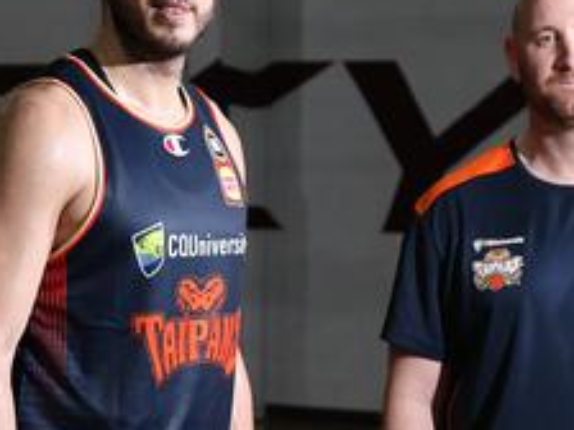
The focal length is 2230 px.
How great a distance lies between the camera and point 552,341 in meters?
3.05

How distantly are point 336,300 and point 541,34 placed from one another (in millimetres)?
9719

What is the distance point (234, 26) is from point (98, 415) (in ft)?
32.0

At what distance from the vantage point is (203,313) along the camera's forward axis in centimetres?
302

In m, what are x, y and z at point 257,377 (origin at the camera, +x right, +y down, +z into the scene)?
(-0.17, 0.94, 12.86)

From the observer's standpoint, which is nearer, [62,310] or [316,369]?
[62,310]

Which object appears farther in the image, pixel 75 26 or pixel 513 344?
pixel 75 26

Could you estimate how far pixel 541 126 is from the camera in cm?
311

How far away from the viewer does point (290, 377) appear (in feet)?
42.1

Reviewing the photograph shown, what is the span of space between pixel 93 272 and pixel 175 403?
0.23 metres

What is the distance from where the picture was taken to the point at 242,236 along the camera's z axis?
10.3 feet

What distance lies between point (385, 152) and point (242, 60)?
3.17ft

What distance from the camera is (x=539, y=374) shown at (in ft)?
10.0

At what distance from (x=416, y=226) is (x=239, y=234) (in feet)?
0.85

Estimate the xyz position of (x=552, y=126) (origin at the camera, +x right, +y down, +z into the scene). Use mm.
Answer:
(368, -123, 3094)

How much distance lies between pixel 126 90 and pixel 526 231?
586 mm

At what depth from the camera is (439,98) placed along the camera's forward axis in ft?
40.6

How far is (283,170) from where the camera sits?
42.2 feet

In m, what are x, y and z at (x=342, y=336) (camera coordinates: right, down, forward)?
(0.31, 0.69, 12.65)

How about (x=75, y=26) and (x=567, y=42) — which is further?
(x=75, y=26)

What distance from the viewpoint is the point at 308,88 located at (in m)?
12.8
